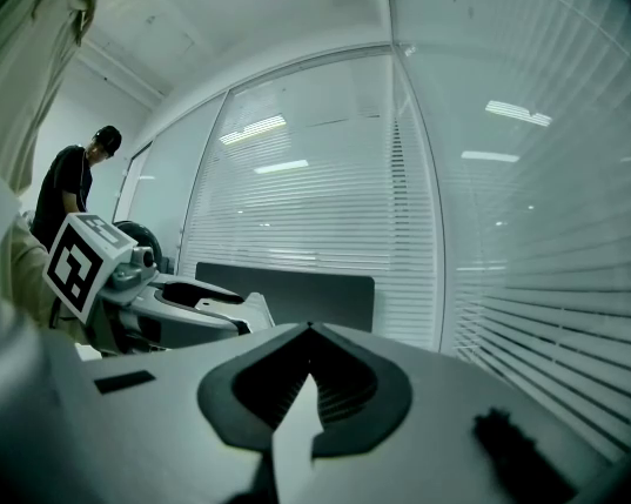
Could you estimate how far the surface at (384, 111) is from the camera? roughly 23.4 in
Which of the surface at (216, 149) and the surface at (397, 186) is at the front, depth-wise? the surface at (397, 186)
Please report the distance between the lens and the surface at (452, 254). roughly 18.8 in
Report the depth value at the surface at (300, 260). roughly 25.9 in
